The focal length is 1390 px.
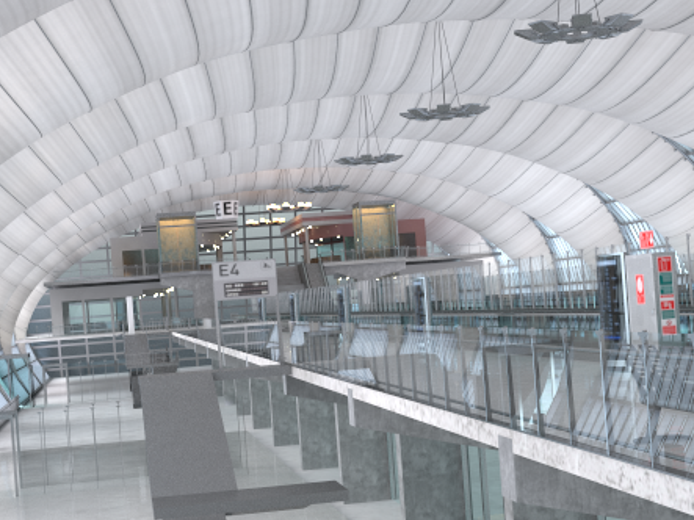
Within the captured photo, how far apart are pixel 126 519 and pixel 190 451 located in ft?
54.0

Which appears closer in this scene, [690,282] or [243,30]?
[690,282]

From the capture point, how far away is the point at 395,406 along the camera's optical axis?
2054 cm

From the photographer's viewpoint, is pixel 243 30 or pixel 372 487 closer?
pixel 372 487

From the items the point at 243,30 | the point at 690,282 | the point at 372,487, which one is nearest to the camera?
the point at 690,282

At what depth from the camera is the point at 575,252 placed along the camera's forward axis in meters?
31.0

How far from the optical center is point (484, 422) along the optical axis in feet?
50.8

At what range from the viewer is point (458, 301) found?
138 ft

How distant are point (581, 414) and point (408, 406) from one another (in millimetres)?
7648

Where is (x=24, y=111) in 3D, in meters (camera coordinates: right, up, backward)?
(-10.74, 4.92, -46.68)

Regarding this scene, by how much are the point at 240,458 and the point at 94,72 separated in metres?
15.9

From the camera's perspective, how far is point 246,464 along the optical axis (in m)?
53.3

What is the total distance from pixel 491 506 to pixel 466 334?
17269 millimetres

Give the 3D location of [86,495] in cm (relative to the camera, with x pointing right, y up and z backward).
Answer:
(-946, -859, -5060)

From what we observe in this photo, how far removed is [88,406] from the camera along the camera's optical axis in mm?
54982

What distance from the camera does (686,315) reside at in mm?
21391

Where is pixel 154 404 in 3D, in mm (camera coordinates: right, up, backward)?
(-4258, -3211, -30775)

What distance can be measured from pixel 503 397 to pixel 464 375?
1.65m

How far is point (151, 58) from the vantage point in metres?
48.0

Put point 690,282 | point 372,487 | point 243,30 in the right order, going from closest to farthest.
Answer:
point 690,282
point 372,487
point 243,30

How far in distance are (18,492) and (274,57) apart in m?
23.5

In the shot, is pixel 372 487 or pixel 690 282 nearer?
pixel 690 282

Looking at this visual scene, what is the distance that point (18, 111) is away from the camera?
46458mm
